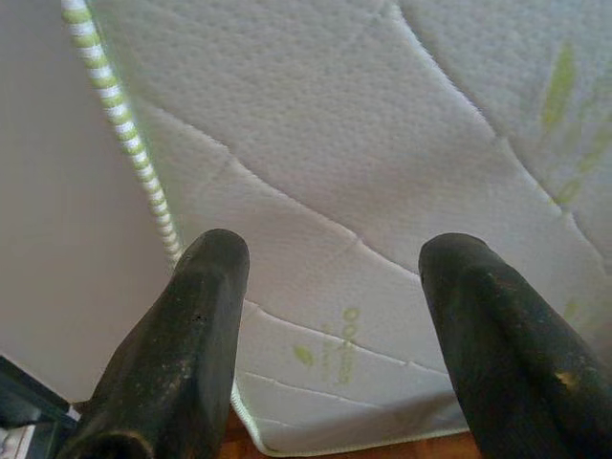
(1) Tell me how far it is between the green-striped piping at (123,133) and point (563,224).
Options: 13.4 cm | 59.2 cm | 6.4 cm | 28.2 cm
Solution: 28.2 cm
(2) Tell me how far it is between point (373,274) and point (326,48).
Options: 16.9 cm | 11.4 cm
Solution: 16.9 cm
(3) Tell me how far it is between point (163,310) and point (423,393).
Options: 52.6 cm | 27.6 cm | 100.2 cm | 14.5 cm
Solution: 52.6 cm
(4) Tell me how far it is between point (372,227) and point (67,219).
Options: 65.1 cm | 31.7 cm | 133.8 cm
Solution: 31.7 cm
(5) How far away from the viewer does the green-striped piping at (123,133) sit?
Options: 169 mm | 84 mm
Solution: 169 mm
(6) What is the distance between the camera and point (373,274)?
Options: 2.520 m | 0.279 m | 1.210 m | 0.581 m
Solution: 0.279 m
